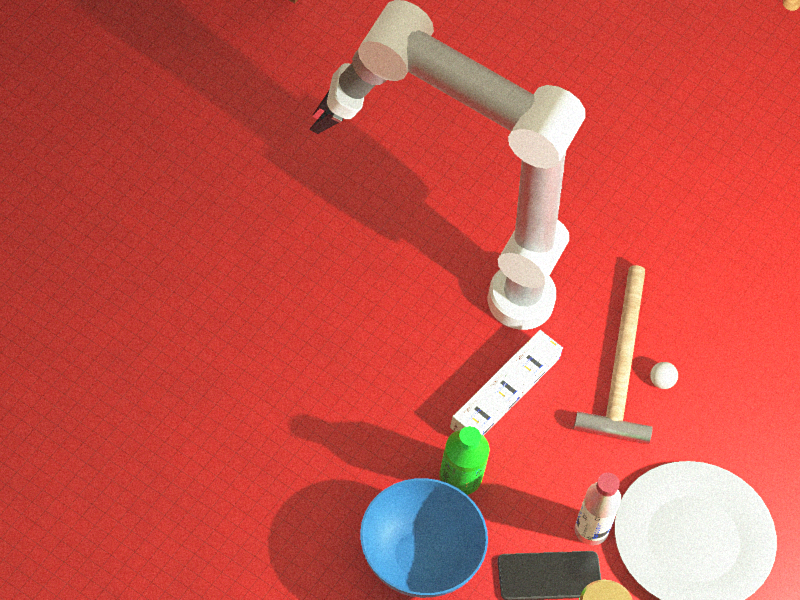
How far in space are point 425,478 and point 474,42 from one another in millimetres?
812

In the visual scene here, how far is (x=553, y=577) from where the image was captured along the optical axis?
3232mm

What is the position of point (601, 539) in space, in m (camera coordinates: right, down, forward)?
(0.281, 0.335, 3.261)

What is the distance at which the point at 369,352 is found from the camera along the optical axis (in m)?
3.399

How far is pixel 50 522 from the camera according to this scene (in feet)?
10.562

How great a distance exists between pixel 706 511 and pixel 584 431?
207mm

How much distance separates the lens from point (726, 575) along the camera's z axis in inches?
128.30

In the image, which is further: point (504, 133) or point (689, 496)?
point (504, 133)

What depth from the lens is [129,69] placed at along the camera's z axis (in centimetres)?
362.0

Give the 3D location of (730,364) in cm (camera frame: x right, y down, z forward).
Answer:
(48.7, 9.5, 344.0)

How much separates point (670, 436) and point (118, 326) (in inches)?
32.07

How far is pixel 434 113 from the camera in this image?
3.626 m

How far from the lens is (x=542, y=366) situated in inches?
132.66

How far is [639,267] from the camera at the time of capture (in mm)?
3483

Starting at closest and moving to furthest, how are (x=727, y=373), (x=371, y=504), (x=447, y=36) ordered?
(x=371, y=504) → (x=727, y=373) → (x=447, y=36)

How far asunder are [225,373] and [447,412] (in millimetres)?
325

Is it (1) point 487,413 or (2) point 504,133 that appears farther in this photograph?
(2) point 504,133

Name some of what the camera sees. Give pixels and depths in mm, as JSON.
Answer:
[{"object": "box", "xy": [508, 384], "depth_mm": 3350}, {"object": "phone", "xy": [547, 574], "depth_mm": 3233}]
